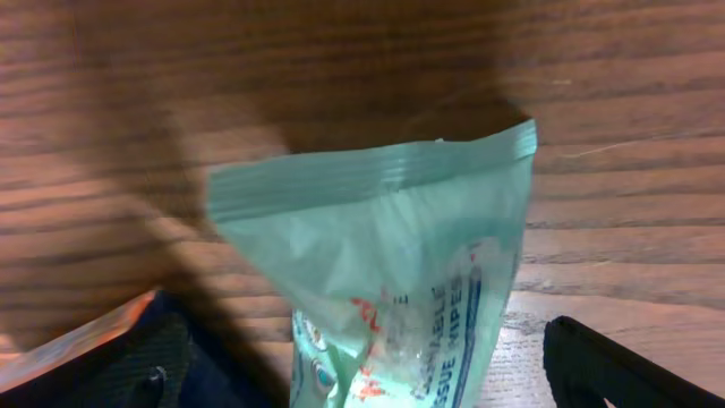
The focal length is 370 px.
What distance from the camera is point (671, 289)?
128 millimetres

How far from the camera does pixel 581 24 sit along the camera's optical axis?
93mm

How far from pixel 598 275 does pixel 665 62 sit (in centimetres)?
6.9

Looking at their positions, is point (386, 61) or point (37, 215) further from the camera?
point (37, 215)

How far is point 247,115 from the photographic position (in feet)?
0.338

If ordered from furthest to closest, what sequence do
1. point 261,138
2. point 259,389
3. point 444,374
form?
point 259,389 → point 261,138 → point 444,374

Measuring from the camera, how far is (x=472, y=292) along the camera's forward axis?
0.284 feet

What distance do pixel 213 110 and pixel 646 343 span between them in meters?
0.173

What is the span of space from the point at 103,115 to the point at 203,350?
82 mm

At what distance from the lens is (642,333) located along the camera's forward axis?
136mm

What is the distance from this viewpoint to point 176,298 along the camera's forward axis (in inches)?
5.14

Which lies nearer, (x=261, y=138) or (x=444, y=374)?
(x=444, y=374)

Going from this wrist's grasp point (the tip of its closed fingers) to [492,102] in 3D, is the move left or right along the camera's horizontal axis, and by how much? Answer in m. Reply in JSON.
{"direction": "right", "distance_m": 0.036}

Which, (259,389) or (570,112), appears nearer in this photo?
(570,112)

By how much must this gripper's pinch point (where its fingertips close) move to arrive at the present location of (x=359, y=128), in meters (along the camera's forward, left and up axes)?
(0.009, 0.001, 0.055)

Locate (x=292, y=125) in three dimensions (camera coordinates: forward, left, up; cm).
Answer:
(10.4, 2.0, 2.2)

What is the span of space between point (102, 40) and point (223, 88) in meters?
0.033

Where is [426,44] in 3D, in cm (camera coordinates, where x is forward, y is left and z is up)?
(9.5, -1.6, 4.1)

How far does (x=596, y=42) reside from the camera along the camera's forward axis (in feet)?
0.310

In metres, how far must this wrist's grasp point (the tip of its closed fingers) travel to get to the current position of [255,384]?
0.079

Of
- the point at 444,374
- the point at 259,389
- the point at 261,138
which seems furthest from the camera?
the point at 259,389

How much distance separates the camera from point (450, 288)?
0.279 ft

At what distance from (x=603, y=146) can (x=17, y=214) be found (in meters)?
0.183

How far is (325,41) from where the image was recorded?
95mm

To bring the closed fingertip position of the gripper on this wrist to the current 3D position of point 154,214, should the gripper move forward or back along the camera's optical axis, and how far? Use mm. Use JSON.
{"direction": "forward", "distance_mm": 22}

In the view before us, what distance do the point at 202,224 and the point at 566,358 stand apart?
0.109 m

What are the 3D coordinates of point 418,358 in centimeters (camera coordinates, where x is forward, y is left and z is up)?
(8.5, -1.2, -3.6)
